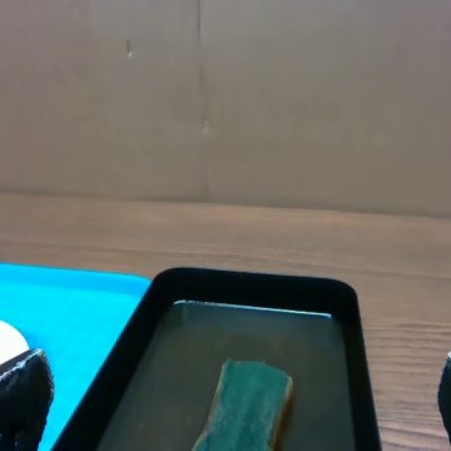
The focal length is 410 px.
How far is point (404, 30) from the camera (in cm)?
51.8
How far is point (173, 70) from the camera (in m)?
0.578
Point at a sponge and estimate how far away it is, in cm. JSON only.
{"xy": [253, 390], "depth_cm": 28.0}
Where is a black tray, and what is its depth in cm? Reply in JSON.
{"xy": [214, 315], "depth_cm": 39.6}
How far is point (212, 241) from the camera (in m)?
0.541
